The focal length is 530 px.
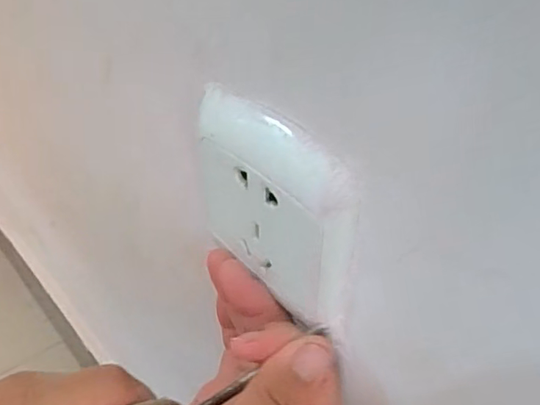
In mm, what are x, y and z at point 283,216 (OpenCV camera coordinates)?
(5, 5, 195)

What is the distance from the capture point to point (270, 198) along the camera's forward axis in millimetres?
196

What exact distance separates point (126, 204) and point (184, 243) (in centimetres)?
6.6

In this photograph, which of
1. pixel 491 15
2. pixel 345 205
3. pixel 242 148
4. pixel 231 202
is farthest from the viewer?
pixel 491 15

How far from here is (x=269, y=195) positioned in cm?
19.6

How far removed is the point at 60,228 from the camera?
536mm

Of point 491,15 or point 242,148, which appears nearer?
point 242,148

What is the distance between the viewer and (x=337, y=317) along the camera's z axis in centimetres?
20.4

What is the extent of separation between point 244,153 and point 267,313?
2.68 inches

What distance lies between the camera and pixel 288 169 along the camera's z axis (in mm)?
184

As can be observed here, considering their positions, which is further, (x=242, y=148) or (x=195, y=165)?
(x=195, y=165)

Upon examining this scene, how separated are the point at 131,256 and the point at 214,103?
0.20 m

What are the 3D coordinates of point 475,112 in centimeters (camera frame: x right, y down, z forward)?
(19.4, -8.5, 50.0)

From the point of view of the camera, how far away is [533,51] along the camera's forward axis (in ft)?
1.47

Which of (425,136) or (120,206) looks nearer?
(120,206)

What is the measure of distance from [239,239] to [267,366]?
2.16 inches

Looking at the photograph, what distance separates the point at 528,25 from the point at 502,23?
0.02 metres

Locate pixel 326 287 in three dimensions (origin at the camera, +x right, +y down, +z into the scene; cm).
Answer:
(2.1, 3.1, 19.2)

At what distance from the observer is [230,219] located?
0.744 ft

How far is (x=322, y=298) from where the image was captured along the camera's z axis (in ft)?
0.64

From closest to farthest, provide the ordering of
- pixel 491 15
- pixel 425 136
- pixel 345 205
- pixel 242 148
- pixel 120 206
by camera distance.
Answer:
pixel 345 205
pixel 242 148
pixel 120 206
pixel 491 15
pixel 425 136

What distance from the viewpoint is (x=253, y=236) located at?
0.22 m

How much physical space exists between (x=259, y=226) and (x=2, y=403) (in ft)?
0.40
